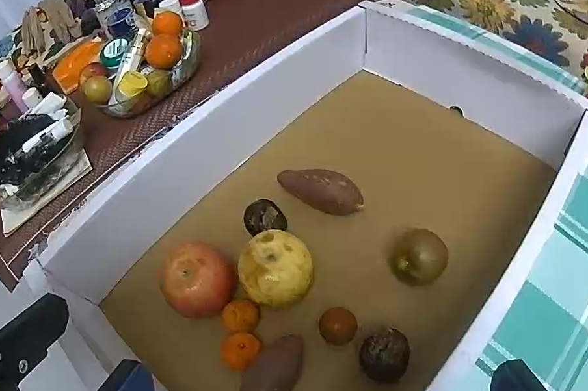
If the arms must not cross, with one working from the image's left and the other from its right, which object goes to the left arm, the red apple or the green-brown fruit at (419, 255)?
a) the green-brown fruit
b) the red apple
b
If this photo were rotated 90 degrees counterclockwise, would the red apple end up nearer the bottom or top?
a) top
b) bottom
b
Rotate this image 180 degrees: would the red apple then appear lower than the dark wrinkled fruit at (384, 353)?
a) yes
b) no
a
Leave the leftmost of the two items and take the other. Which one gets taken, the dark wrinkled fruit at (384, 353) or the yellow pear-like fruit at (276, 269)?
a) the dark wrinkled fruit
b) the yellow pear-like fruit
a
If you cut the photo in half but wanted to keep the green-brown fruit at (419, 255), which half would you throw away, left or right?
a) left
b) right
a
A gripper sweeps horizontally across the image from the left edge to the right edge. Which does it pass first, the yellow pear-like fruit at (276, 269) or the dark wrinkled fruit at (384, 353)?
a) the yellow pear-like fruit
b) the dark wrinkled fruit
a
